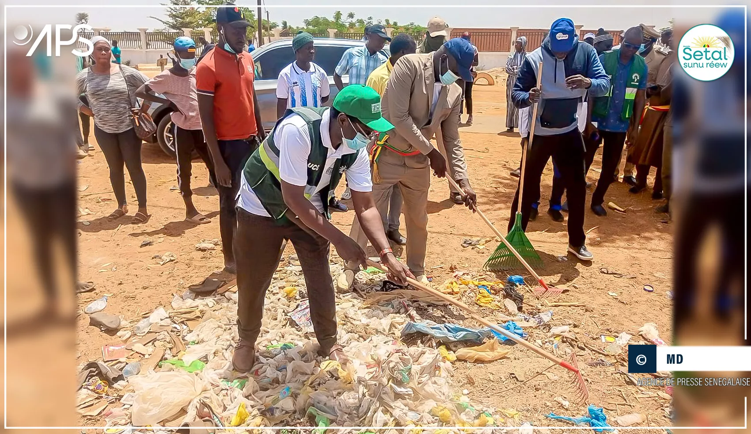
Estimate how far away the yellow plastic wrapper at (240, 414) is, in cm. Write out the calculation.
Edges: (244, 403), (232, 426)
Real size ≈ 15.6 cm
Size in the image = √((244 − 232)² + (426 − 403)²) = 26 px
Focal length ≈ 510 px
Depth = focal length × real size / size in the image = 510 × 15.6 / 26 = 306.0 cm
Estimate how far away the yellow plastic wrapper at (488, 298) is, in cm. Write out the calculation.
Edges: (475, 297), (500, 307)
Real size ≈ 23.6 cm
Size in the image = √((500 − 475)² + (307 − 297)²) = 27 px
Depth = focal length × real size / size in the image = 510 × 23.6 / 27 = 445.8 cm
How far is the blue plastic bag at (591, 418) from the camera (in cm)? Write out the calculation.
Edges: (550, 413), (613, 430)
Real size ≈ 40.1 cm
Size in the image = √((613 − 550)² + (430 − 413)²) = 65 px
Depth = focal length × real size / size in the image = 510 × 40.1 / 65 = 314.6 cm
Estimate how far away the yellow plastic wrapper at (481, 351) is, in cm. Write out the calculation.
Edges: (457, 360), (502, 348)
Real size ≈ 33.0 cm
Size in the image = √((502 − 457)² + (360 − 348)²) = 47 px
Depth = focal length × real size / size in the image = 510 × 33.0 / 47 = 358.1 cm
